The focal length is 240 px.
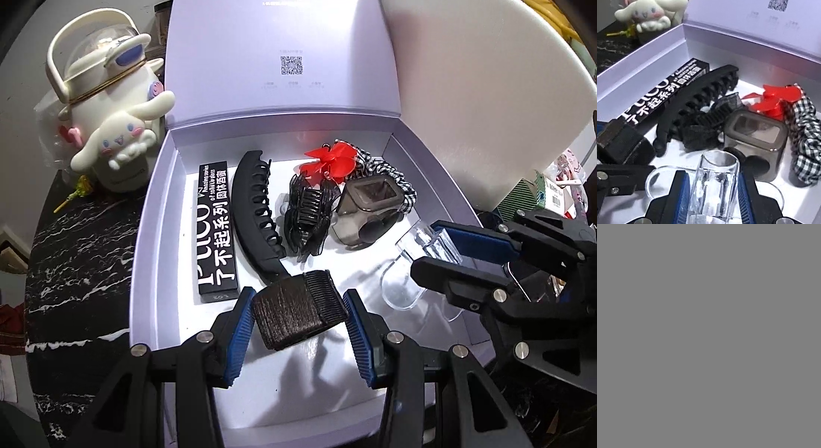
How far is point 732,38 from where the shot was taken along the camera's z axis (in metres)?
0.240

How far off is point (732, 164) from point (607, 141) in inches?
3.31

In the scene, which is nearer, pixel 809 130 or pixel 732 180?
pixel 732 180

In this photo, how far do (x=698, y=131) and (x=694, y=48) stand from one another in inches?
5.11

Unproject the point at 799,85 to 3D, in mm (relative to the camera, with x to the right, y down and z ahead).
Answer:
(88, -26, 222)

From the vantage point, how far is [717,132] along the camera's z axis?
19.3 centimetres

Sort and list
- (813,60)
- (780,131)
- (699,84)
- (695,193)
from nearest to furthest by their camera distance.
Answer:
1. (695,193)
2. (780,131)
3. (813,60)
4. (699,84)

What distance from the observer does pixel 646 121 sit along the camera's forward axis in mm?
220

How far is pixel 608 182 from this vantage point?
11.8 cm

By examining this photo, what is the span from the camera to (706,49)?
273 millimetres

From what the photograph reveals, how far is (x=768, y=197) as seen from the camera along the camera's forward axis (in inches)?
3.67

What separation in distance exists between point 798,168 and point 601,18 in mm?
827

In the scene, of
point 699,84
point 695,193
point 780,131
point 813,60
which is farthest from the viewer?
point 699,84

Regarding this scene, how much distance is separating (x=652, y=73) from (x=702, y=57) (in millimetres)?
64

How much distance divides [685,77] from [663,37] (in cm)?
5.4

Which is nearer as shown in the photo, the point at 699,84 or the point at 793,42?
the point at 793,42

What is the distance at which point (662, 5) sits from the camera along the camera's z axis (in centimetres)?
25.5

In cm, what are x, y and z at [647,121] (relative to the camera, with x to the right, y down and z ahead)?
(-5.7, 0.9, 22.0)

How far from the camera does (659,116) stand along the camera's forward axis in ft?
0.763

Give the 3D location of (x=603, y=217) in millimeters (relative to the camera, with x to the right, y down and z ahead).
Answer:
(-85, 85, 168)

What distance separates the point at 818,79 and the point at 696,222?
0.537ft

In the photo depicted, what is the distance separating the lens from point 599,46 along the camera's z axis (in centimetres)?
39.0

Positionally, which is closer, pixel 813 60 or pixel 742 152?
pixel 742 152
